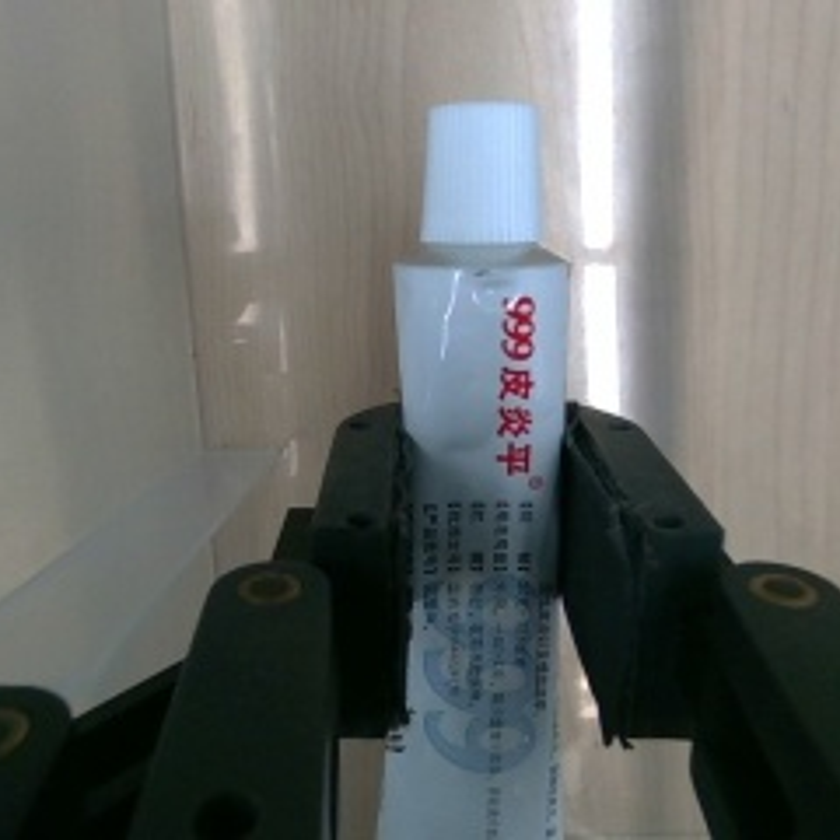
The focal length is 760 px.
Operator: With y measured upward from the image's bottom edge, which of the white cap located at x=484, y=131 or the small white tube located at x=484, y=285 comes first when sorting by y ascending?
Robot: the small white tube
Operator: Scanning this photo from bottom to top, which of the white cap located at x=484, y=131 or the small white tube located at x=484, y=285 do you reach last?
Robot: the white cap
